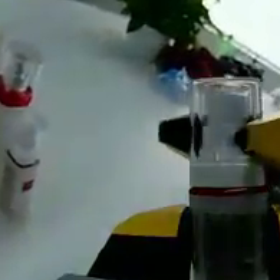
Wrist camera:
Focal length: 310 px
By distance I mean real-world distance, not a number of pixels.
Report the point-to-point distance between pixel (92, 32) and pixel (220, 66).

It's about 551 millimetres.

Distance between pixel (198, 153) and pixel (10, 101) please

My estimate is 219 millimetres.

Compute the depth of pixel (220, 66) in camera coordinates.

I'd estimate 1221 millimetres.

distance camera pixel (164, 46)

Roughly 1048 millimetres.

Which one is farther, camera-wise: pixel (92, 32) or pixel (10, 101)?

Pixel (92, 32) sits farther back.

